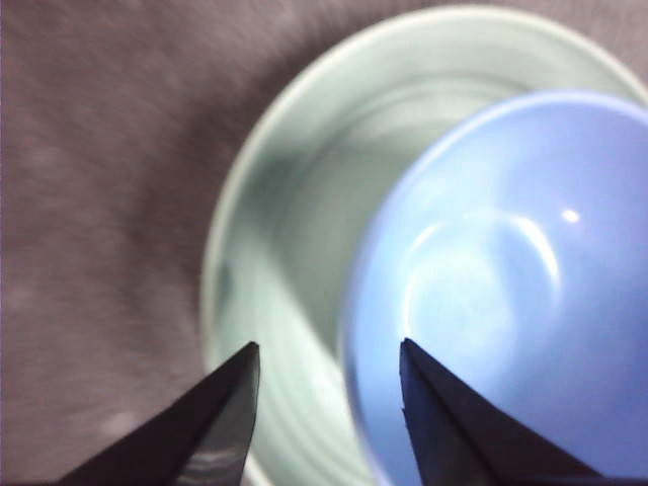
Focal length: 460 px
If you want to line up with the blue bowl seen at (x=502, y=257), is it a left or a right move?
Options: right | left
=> right
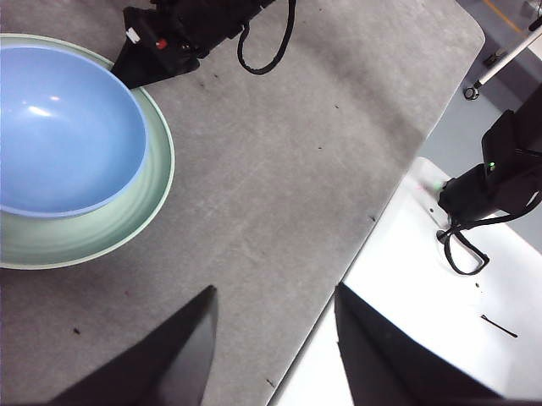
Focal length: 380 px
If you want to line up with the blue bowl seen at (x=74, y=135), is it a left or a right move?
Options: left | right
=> left
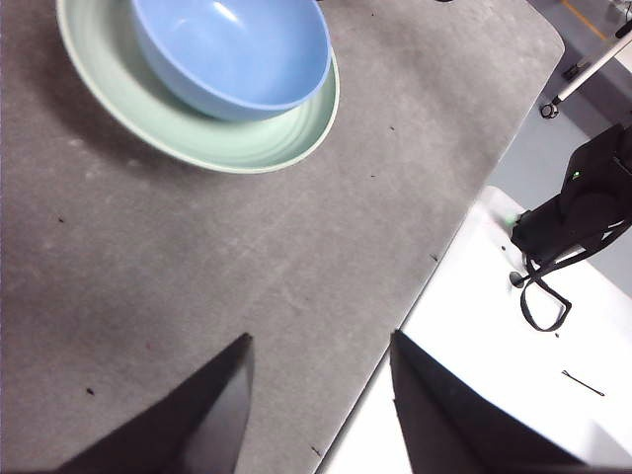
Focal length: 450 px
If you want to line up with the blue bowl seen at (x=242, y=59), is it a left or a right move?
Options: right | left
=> left
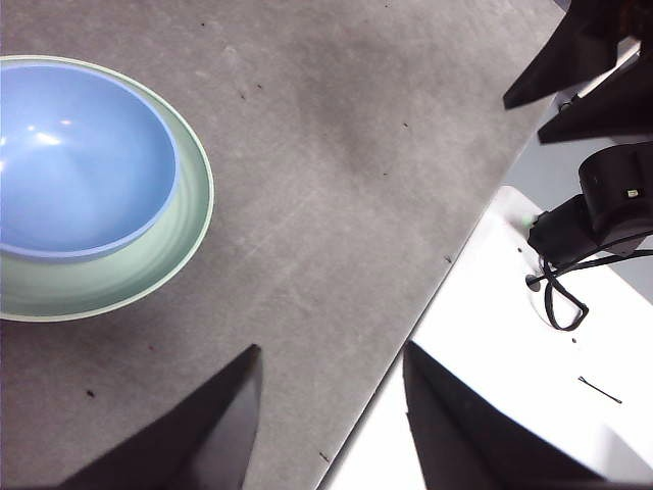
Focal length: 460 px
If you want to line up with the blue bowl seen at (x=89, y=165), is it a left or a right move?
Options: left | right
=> left
